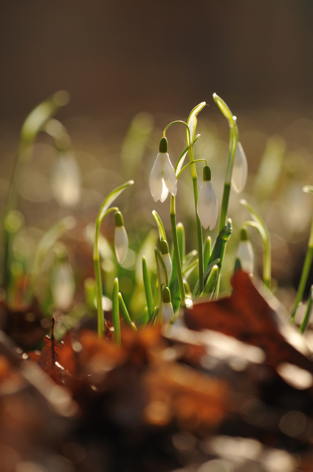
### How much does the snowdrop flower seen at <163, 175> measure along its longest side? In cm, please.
2.6

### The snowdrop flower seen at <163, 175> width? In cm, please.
1.0

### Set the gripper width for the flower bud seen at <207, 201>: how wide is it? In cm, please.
0.8

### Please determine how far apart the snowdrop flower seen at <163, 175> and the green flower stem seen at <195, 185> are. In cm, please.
1.4

